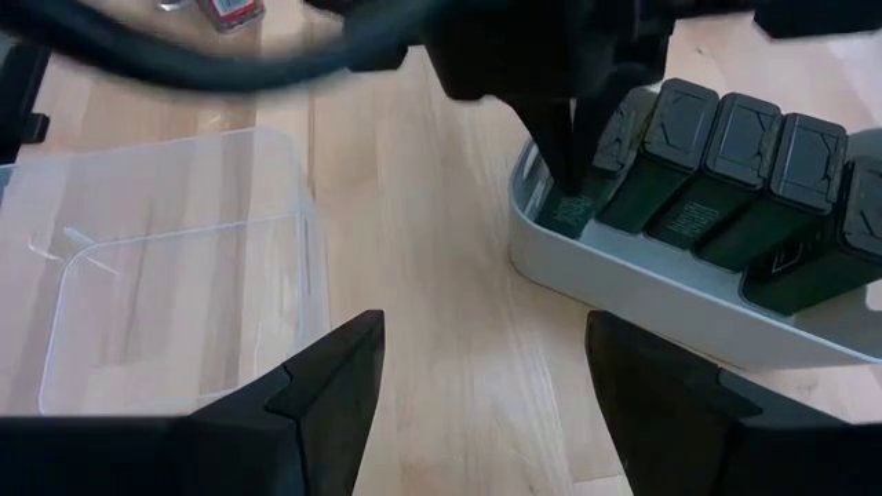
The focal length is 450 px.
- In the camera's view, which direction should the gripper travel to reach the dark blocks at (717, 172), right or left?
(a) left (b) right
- b
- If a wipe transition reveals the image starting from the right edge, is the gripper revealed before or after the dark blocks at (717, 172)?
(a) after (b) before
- a
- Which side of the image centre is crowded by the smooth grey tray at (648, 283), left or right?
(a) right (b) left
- a
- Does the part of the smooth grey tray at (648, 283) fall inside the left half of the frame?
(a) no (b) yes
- a
